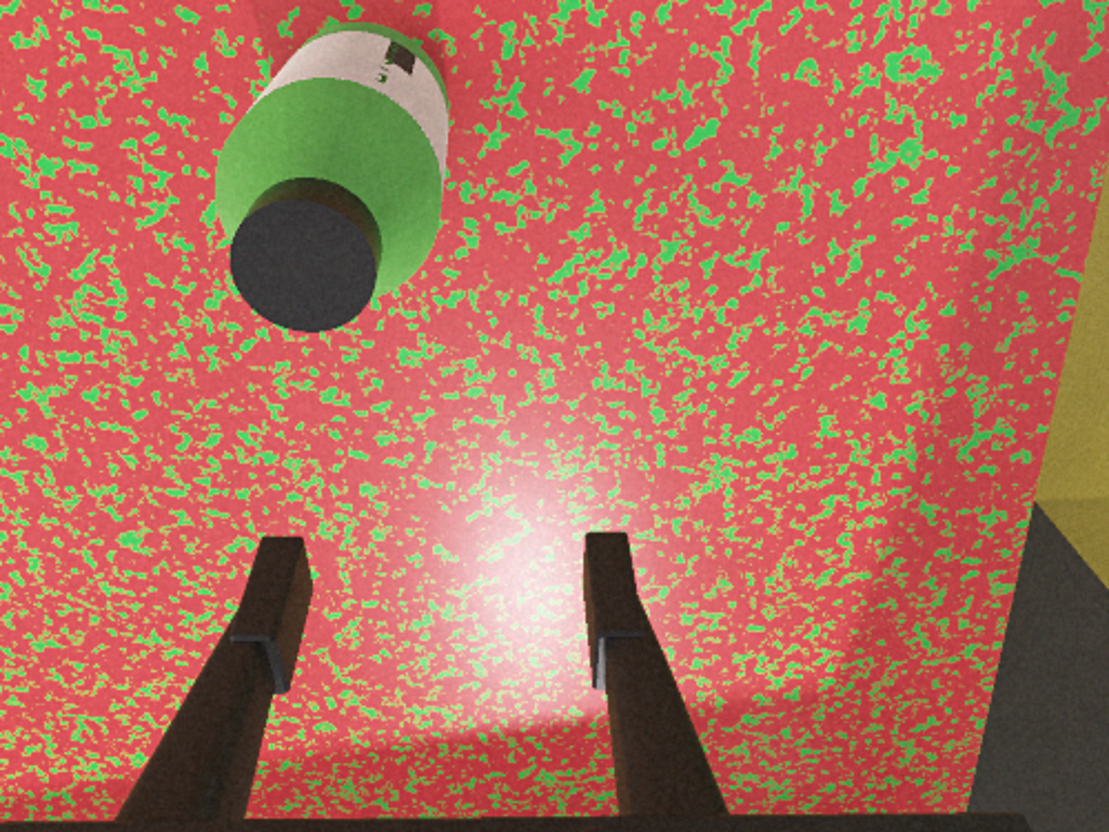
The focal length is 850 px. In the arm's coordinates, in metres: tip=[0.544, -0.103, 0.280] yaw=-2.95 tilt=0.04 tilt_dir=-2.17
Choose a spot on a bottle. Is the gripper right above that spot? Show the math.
Bottle: pixel (336, 178)
Where the gripper would land: (463, 151)
Offset right in the picture ≈ -0.024 m
Offset up in the picture ≈ 0.028 m (measured parallel to the ground, though from here the point appears below the landing spot)
Picture right, in the arm's axes = (cos(yaw), sin(yaw)) = (cos(-2.95), sin(-2.95)) = (-0.982, -0.190)
Picture up, in the arm's axes = (-sin(yaw), cos(yaw)) = (0.190, -0.982)
Move = offset right × picture right + offset up × picture up = -0.024 × (-0.982, -0.190) + 0.028 × (0.190, -0.982) = (0.029, -0.023) m
Goal = tip + move = (0.544, -0.103) + (0.029, -0.023) = (0.573, -0.126) m
Length of the move = √(0.029² + (-0.023)²) = 0.037 m
Lined up (within 0.02 m)? 0.037 ≥ 0.02, so no
